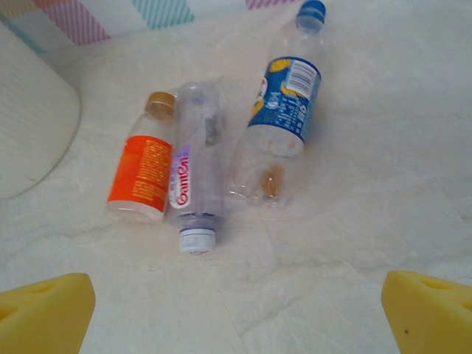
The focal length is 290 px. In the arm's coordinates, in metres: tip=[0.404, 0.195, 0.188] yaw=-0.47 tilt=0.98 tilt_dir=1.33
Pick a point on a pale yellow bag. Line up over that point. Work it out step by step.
Pale yellow bag: pixel (29, 125)
Where the gripper would land: (306, 311)
Error right in the image: about -0.320 m
Error up in the image: about 0.226 m
Image right, in the arm's axes = (cos(yaw), sin(yaw)) = (cos(-0.47), sin(-0.47)) = (0.892, -0.453)
Image up, in the arm's axes = (-sin(yaw), cos(yaw)) = (0.453, 0.892)
Move = error right * image right + error up * image up = -0.320 * (0.892, -0.453) + 0.226 * (0.453, 0.892) = (-0.183, 0.347) m
Target = tip + move = (0.404, 0.195) + (-0.183, 0.347) = (0.221, 0.542) m
Distance to move = sqrt((-0.183)^2 + 0.347^2) = 0.392 m
Already lined up (within 0.02 m)? 0.392 >= 0.02, so no
